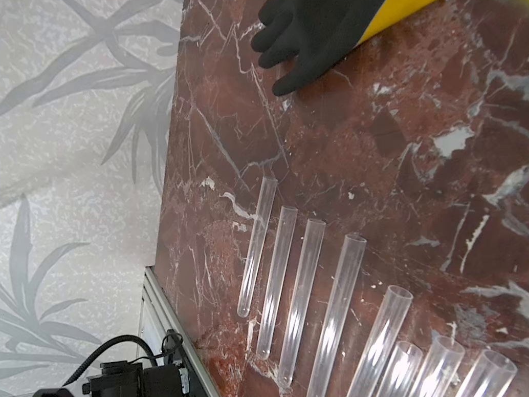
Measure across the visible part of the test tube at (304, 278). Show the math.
True size ≈ 15.8 cm
Opposite edges: (281, 386), (317, 219)
Apparent size = √((317 − 281)² + (386 − 219)²) = 171 px
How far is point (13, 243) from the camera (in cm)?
66.0
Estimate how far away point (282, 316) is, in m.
0.336
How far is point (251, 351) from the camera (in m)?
0.385
